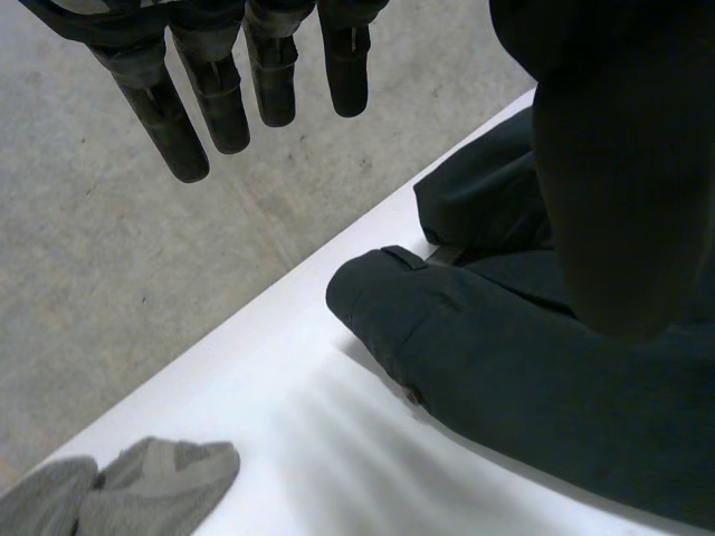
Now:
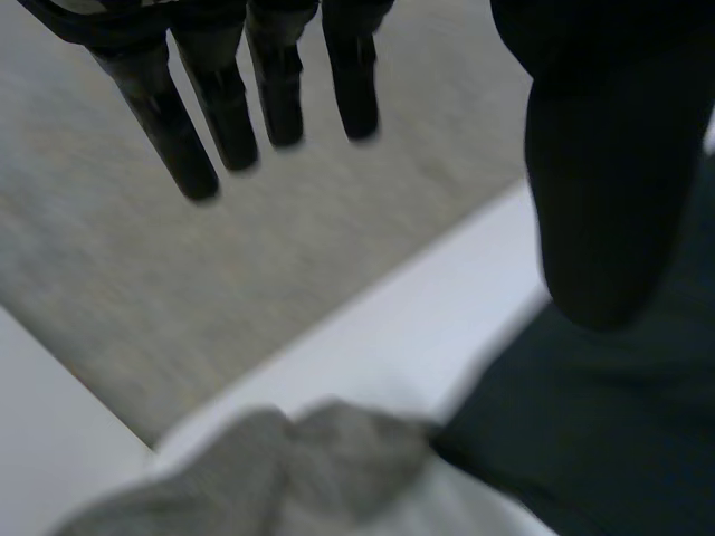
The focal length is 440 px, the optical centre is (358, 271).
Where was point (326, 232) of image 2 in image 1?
[162, 270]
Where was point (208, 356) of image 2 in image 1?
[27, 415]
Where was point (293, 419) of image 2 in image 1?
[103, 466]
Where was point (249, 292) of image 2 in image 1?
[76, 338]
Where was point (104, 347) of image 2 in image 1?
out of view
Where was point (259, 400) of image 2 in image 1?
[86, 455]
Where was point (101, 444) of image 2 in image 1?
out of view
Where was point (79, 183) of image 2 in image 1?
out of view
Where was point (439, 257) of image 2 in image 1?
[281, 288]
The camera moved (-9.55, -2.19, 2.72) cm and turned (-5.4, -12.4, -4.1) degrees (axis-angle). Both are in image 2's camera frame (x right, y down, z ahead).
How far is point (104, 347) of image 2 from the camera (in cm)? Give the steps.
In image 1: out of view, so can't triangulate
Estimated depth ≈ 61.9 cm
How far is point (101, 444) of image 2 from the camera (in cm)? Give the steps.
In image 1: out of view, so can't triangulate
Estimated depth ≈ 57.7 cm
